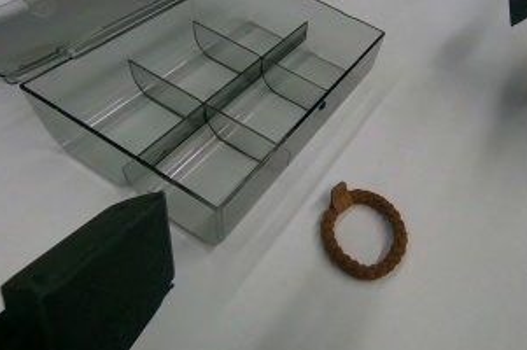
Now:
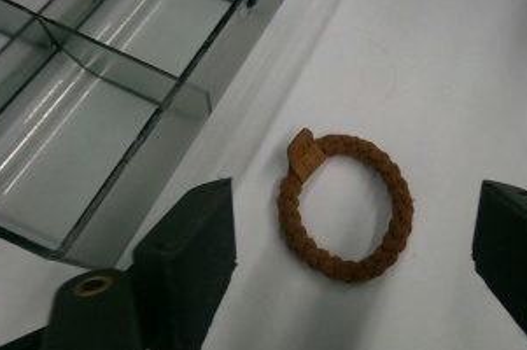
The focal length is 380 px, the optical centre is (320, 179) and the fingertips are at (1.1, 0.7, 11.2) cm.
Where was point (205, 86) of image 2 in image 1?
[290, 150]
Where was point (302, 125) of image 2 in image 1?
[340, 179]
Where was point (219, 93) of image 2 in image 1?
[293, 158]
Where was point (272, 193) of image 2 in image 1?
[317, 219]
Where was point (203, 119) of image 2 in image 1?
[280, 173]
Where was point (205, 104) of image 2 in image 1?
[286, 161]
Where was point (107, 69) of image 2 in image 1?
[229, 135]
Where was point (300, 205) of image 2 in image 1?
[334, 227]
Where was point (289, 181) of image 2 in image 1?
[329, 212]
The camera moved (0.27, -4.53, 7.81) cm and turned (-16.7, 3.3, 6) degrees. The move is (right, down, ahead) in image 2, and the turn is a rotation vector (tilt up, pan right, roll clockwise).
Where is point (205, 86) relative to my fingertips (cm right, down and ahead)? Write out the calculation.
Match in image 1: (290, 150)
Lens distortion: small
Corrected for the turn = (290, 150) rotated by (16.7, -3.3, -6) degrees = (256, 37)
Parallax in x = 256 - 205 = 51 px
Pixels from centre = 256 - 320 = -64 px
Depth = (focal length * move right - pixels from centre * move ahead) / parallax = (380 * 0.27 - (-64) * 7.81) / 51 = (102.6 - (-499.84)) / 51 = 602.44 / 51 = 11.8 cm
Right of the camera = (x - centre x) * depth / focal length = (205 - 320) * 11.8 / 380 = -3.6 cm
Down from the camera = (y - centre y) * depth / focal length = (86 - 179) * 11.8 / 380 = -2.9 cm
Offset = (right, down, depth) - fingertips = (-3.6, -2.9, 11.8) - (1.1, 0.7, 11.2) = (-4.7, -3.6, 0.6) cm
Between the fingers? no
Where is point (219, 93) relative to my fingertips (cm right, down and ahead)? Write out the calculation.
Match in image 1: (293, 158)
Lens distortion: small
Corrected for the turn = (293, 158) rotated by (16.7, -3.3, -6) degrees = (260, 46)
Parallax in y = 46 - 93 = -47 px
Pixels from centre = 46 - 179 = -133 px
Depth = (focal length * move down - pixels from centre * move ahead) / parallax = (380 * (-4.53) - (-133) * 7.81) / (-47) = (-1721.4 - (-1038.73)) / (-47) = -682.67 / (-47) = 14.5 cm
Right of the camera = (x - centre x) * depth / focal length = (219 - 320) * 14.5 / 380 = -3.9 cm
Down from the camera = (y - centre y) * depth / focal length = (93 - 179) * 14.5 / 380 = -3.3 cm
Offset = (right, down, depth) - fingertips = (-3.9, -3.3, 14.5) - (1.1, 0.7, 11.2) = (-5.0, -4.0, 3.3) cm
Between the fingers? no
